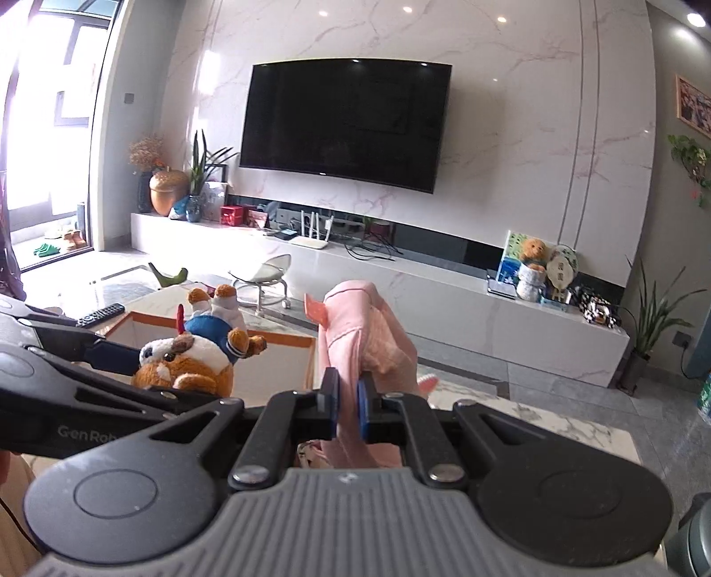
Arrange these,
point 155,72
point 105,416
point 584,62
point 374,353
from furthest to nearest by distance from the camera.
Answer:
point 155,72 → point 584,62 → point 374,353 → point 105,416

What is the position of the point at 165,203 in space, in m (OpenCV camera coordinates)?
(-1.324, -0.687, 2.062)

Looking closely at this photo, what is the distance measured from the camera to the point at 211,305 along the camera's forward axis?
0.23 m

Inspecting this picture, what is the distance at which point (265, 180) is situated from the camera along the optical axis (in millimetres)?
1977

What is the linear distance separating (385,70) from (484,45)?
56.7 centimetres

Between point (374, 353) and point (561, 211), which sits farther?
point (561, 211)

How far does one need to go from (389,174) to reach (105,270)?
1973mm

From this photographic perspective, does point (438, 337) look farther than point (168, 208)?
No

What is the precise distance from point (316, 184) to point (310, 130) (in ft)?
1.08

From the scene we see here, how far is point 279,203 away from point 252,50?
114.0cm

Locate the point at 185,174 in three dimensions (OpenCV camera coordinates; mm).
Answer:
(-1217, -928, 2138)

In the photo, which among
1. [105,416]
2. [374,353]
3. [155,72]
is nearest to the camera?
[105,416]

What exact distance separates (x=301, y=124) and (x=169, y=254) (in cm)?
130.3

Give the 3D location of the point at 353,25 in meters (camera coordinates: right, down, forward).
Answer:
(0.021, -1.593, 1.456)

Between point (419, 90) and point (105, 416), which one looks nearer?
point (105, 416)

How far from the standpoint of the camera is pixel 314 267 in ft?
5.69

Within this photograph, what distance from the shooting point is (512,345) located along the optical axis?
146.1 cm

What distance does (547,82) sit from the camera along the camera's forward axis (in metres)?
1.21

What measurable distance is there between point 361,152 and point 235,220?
948mm

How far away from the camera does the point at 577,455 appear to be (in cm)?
5.3

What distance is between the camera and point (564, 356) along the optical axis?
1.37 metres

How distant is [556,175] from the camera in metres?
1.36

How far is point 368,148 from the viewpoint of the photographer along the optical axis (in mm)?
1576
